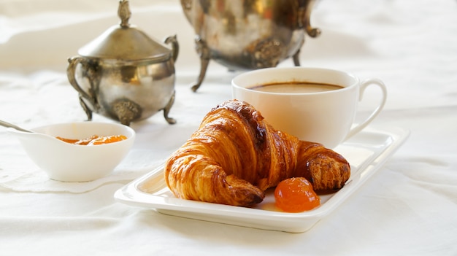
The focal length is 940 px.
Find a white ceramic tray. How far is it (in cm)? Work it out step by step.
Position in the image: (266, 213)
Opposite edges: (114, 198), (408, 134)
Size in the image = sqrt((408 - 114)^2 + (198 - 134)^2) = 301 px
Actual size ≈ 22.2 cm
Distance = focal length * actual size / size in the image = 940 * 22.2 / 301 = 69.3 cm
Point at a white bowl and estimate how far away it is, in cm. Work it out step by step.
Position in the image: (74, 154)
Opposite edges: (24, 148), (129, 149)
Size in the image = sqrt((129 - 24)^2 + (149 - 148)^2) = 105 px
Actual size ≈ 8.6 cm
Distance = focal length * actual size / size in the image = 940 * 8.6 / 105 = 77.0 cm
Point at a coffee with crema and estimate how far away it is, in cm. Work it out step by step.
Position in the image: (296, 87)
Opposite edges: (249, 87), (342, 87)
Size in the image = 342 - 249 = 93 px
Actual size ≈ 8.2 cm
Distance = focal length * actual size / size in the image = 940 * 8.2 / 93 = 82.9 cm
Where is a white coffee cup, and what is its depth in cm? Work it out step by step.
Position in the image: (309, 106)
Opposite edges: (233, 89), (377, 114)
Size in the image = sqrt((377 - 233)^2 + (114 - 89)^2) = 146 px
Actual size ≈ 12.0 cm
Distance = focal length * actual size / size in the image = 940 * 12.0 / 146 = 77.3 cm
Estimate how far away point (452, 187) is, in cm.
75.0
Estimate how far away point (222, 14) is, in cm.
102.8
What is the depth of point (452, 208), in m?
0.72
